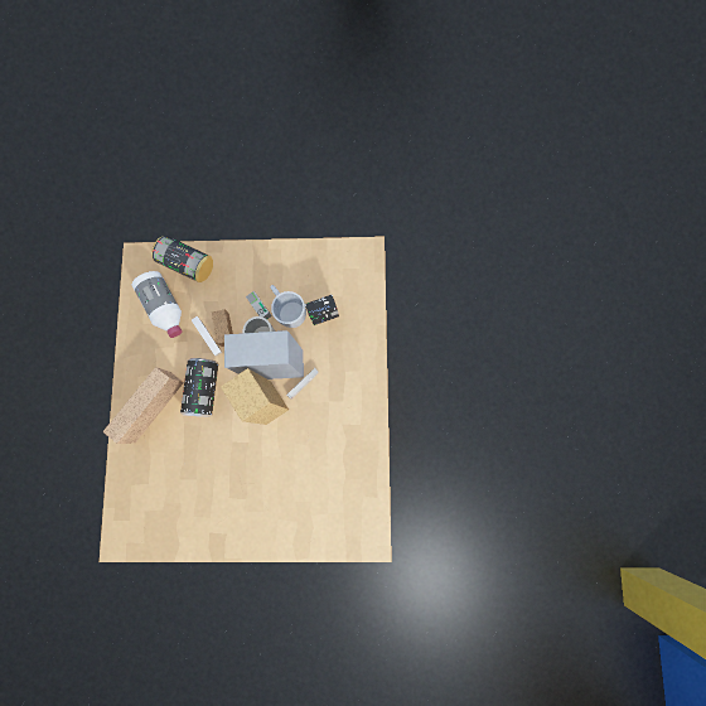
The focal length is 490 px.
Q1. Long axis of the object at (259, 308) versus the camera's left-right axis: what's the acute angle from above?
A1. ~54 deg.

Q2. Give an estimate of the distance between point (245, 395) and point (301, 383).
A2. ~21 cm.

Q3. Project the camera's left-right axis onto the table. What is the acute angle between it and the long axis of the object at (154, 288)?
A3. ~59 deg.

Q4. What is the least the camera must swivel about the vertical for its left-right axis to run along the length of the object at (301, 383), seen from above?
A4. ~44 deg.

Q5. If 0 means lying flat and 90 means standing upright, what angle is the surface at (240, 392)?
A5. ~0 deg.

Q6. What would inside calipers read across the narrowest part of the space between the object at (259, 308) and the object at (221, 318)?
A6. ~5 cm.

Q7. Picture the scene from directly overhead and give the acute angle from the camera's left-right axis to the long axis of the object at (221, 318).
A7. ~77 deg.

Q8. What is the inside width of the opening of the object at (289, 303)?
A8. ~7 cm.

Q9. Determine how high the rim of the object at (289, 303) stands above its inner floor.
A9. ~6 cm.

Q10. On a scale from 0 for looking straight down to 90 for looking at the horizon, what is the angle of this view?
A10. ~10 deg.

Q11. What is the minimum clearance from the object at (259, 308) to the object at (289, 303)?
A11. ~1 cm.

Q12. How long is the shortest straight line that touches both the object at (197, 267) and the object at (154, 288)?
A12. ~2 cm.

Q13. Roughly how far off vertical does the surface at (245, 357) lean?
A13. ~90 deg.

